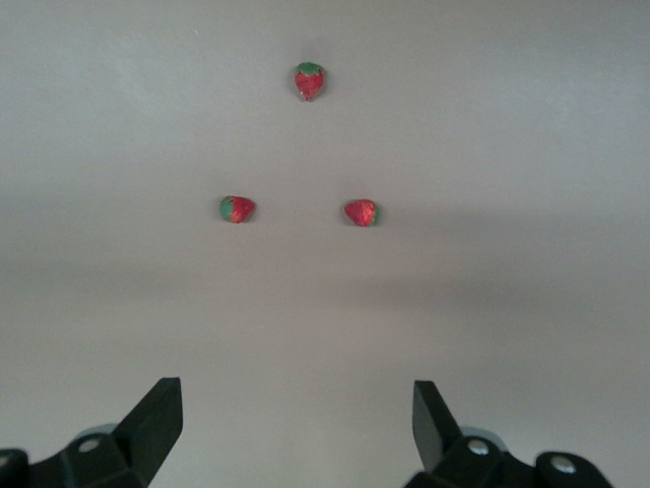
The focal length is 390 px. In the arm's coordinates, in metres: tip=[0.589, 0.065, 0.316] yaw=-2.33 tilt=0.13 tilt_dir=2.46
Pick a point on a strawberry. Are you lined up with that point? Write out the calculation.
Strawberry: at (310, 75)
Going straight down, the gripper lands at: (313, 231)
Error right in the image ≈ 0.000 m
Error up in the image ≈ 0.170 m
Image right, in the arm's axes = (cos(yaw), sin(yaw)) = (cos(-2.33), sin(-2.33)) = (-0.688, -0.725)
Image up, in the arm's axes = (-sin(yaw), cos(yaw)) = (0.725, -0.688)
Move = error right · image right + error up · image up = 0.000 · (-0.688, -0.725) + 0.170 · (0.725, -0.688) = (0.123, -0.117) m
Goal = tip + move = (0.589, 0.065) + (0.123, -0.117) = (0.712, -0.052) m
Length of the move = √(0.123² + (-0.117)²) = 0.170 m
Lined up (within 0.02 m)? 0.170 ≥ 0.02, so no
